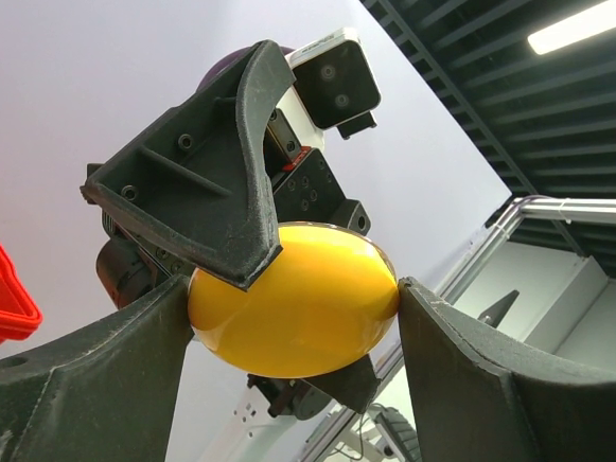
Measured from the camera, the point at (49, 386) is 68 mm away.
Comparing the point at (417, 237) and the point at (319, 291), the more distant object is the point at (417, 237).
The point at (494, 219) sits 950 mm from the camera.
